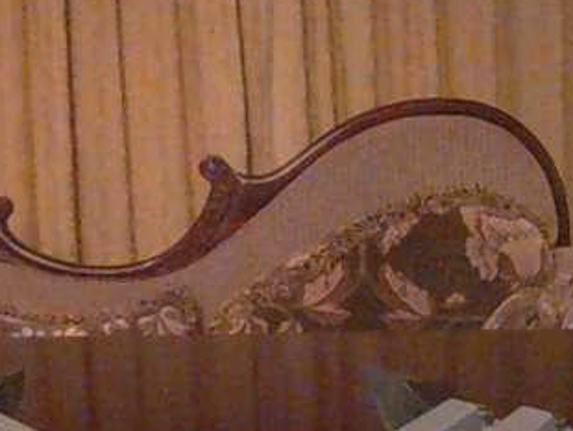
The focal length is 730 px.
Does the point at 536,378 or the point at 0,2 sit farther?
the point at 0,2

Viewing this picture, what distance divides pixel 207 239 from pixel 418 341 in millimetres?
1257

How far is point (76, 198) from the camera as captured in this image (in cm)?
230.0

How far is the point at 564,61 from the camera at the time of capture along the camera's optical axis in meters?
2.314

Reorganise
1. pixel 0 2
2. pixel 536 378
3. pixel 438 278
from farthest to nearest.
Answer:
pixel 0 2 → pixel 438 278 → pixel 536 378

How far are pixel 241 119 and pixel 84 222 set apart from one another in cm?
61.4

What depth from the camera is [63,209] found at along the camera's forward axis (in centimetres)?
229.1

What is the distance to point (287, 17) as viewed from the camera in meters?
2.254

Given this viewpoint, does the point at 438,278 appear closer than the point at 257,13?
Yes

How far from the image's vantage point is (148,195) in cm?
231.3

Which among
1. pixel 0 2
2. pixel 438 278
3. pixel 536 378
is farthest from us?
pixel 0 2

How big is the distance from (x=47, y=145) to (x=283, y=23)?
0.848 m

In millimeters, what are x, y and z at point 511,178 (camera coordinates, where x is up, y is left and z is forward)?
(85, -502, 1751)

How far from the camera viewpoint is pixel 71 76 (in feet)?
7.438

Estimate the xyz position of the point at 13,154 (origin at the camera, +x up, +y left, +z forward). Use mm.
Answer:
(203, 897, 2281)

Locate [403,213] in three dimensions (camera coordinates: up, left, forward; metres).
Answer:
(0.004, -0.232, 1.532)

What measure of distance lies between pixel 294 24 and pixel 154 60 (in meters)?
0.451

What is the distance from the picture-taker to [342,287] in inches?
59.53

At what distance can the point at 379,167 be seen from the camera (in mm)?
1736

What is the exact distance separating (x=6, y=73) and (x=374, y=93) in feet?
3.861

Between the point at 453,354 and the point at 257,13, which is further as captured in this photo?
the point at 257,13

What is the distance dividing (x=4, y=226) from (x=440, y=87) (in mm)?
1366

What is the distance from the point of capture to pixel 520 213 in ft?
5.090
